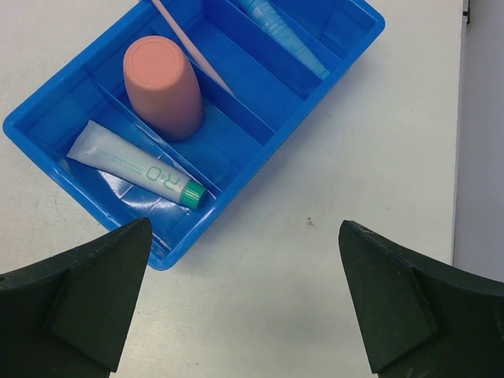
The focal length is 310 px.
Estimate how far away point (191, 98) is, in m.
0.304
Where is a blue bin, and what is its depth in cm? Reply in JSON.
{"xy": [277, 90], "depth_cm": 38.9}
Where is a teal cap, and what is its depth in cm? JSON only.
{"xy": [194, 192], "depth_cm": 32.5}
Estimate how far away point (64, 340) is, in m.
0.079
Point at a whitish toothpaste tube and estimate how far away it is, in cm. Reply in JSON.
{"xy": [98, 149], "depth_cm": 33.7}
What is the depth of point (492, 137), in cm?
39.8
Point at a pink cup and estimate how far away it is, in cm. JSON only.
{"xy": [160, 76], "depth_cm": 26.6}
